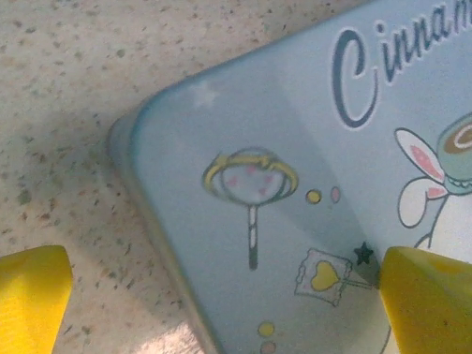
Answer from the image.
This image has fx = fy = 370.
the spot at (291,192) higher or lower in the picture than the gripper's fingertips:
Higher.
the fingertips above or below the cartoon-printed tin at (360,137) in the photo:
Below.
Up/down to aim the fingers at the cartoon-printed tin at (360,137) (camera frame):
Up.
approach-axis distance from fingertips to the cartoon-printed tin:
13 millimetres.
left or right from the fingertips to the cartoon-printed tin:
Right.
